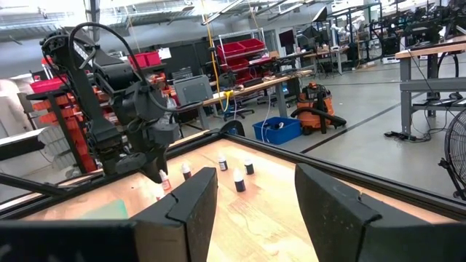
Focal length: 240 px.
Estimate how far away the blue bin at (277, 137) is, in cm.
300.3
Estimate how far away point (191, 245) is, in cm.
6.2
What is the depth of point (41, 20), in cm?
422.4
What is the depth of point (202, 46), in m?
4.560
